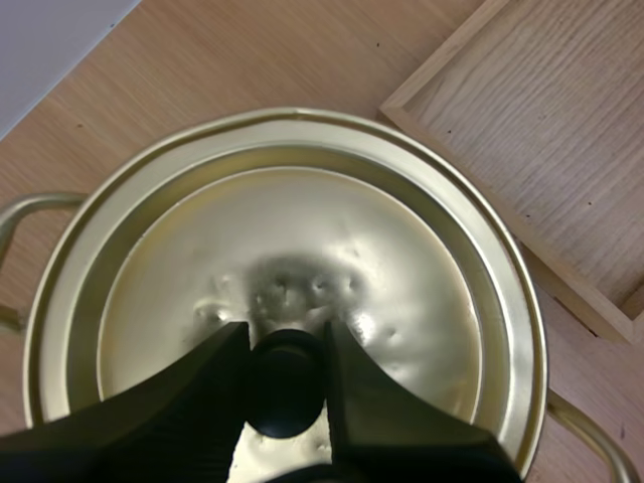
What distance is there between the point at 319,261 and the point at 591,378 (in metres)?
0.161

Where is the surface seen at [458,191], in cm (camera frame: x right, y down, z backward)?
(4.4, -1.7, -13.3)

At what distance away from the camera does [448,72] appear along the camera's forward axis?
201 millimetres

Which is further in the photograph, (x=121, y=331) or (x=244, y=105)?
(x=244, y=105)

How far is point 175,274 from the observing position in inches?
5.63

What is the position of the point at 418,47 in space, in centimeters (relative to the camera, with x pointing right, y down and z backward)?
(4.9, -10.6, -21.3)

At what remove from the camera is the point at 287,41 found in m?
0.216

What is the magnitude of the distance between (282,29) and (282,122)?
11.3 centimetres

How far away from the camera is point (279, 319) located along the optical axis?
0.142 meters

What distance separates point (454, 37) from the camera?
0.616 ft

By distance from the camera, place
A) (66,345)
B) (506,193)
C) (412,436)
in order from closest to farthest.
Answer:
(412,436) → (66,345) → (506,193)

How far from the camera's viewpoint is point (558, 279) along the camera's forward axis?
0.591 ft

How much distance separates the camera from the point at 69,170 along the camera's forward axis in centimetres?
21.5

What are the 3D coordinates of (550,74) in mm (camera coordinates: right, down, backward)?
(114, -85, -200)

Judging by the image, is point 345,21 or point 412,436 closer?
point 412,436

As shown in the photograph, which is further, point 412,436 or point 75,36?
point 75,36

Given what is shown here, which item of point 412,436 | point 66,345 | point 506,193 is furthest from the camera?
point 506,193

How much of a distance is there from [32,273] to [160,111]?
113 mm

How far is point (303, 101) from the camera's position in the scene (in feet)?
0.699

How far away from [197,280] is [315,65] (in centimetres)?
13.8

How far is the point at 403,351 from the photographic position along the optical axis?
141mm

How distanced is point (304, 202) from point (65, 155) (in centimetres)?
16.0

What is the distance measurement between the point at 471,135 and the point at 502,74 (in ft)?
0.118
